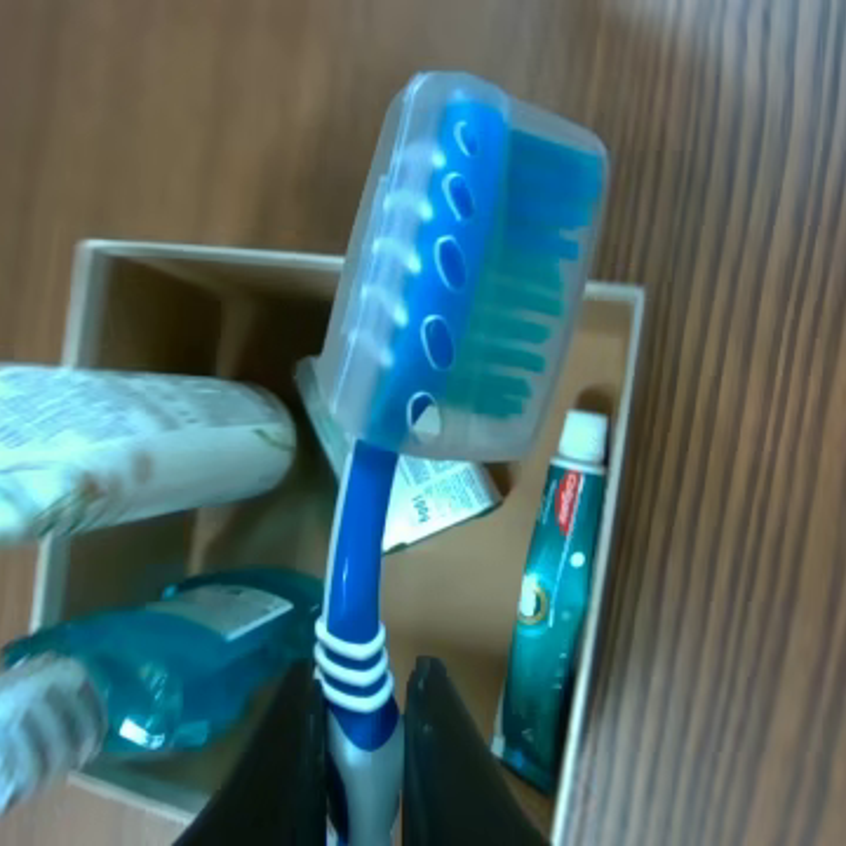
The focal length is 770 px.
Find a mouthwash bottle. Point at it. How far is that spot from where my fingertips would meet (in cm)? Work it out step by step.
Where the fingertips would meet: pixel (364, 695), depth ≈ 9.5 cm
Mouthwash bottle: pixel (128, 682), depth ≈ 21.4 cm
Ahead = object depth - fingertip depth = 21.4 - 9.5 = 11.9 cm
Right of the fingertips ≈ -6.8 cm
Down from the fingertips ≈ 3.9 cm
Distance = sqrt(ahead^2 + right^2 + down^2) = sqrt(11.9^2 + (-6.8)^2 + 3.9^2) = 14.2 cm
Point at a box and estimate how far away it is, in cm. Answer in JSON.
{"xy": [179, 306], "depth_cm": 31.7}
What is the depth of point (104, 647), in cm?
22.1
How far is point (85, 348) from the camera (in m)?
0.265
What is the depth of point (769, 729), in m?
0.287
